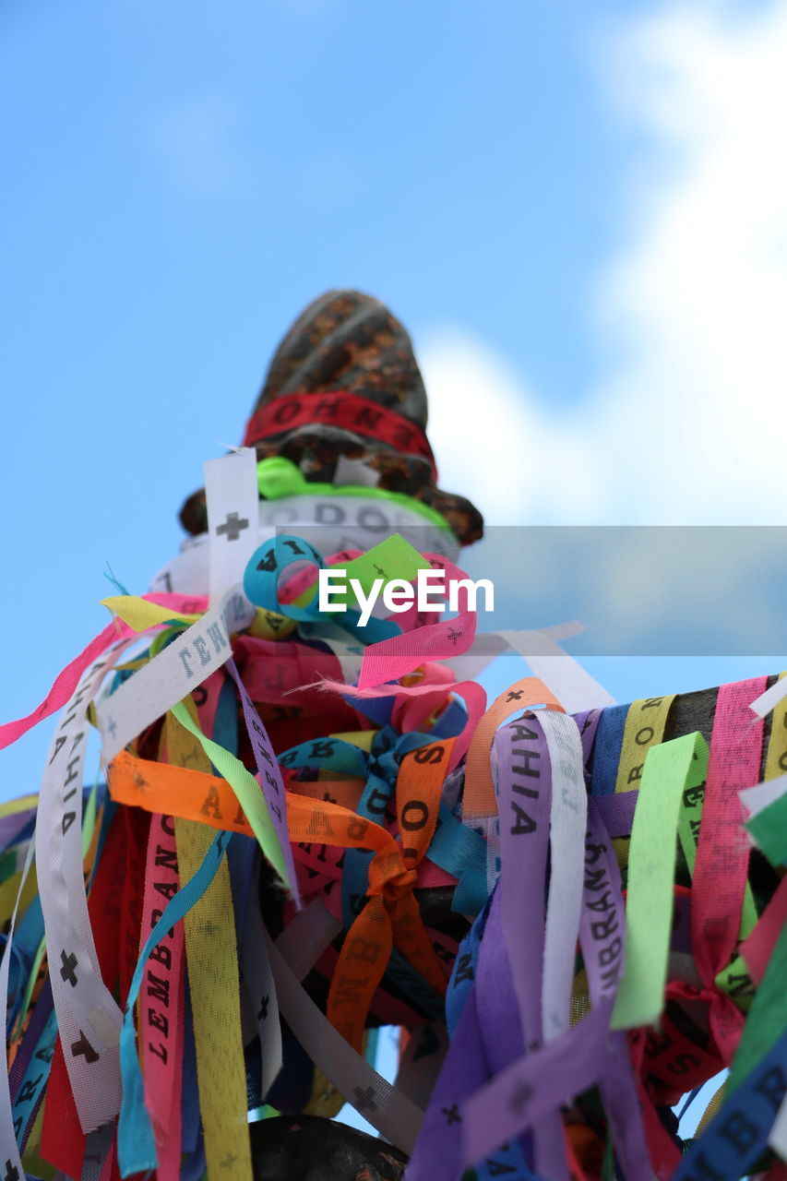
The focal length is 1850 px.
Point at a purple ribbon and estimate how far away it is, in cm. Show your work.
Pixel: (268, 779)
Opposite edges: (231, 658), (299, 908)
Size in the image = √((299 − 231)² + (908 − 658)²) = 259 px
True size ≈ 6.8 cm
Distance = focal length × true size ÷ size in the image = 1850 × 6.8 ÷ 259 = 48.6 cm
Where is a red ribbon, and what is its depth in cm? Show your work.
Pixel: (343, 418)
Opposite edges: (257, 411), (423, 433)
Size in the image = √((423 − 257)² + (433 − 411)²) = 167 px
True size ≈ 6.1 cm
Distance = focal length × true size ÷ size in the image = 1850 × 6.1 ÷ 167 = 67.6 cm
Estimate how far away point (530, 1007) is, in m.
0.429
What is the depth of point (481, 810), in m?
0.486
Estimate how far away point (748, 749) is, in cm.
45.6
